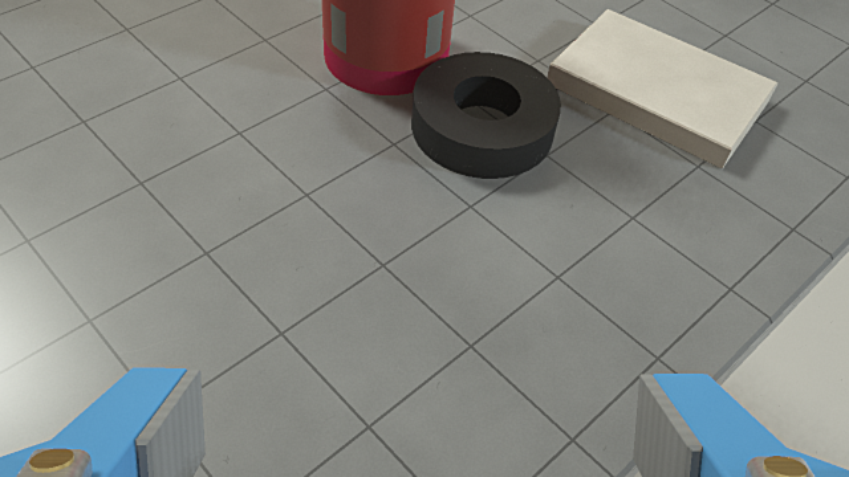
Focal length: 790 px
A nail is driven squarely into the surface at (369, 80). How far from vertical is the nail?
Around 90 degrees.
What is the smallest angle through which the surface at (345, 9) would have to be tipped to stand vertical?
Around 0 degrees.
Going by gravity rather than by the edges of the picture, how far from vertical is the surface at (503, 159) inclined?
Around 0 degrees.
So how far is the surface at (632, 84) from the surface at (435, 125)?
Around 4.3 inches.
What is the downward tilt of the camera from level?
Around 50 degrees.
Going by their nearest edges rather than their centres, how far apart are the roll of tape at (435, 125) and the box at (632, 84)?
Around 0.6 inches.
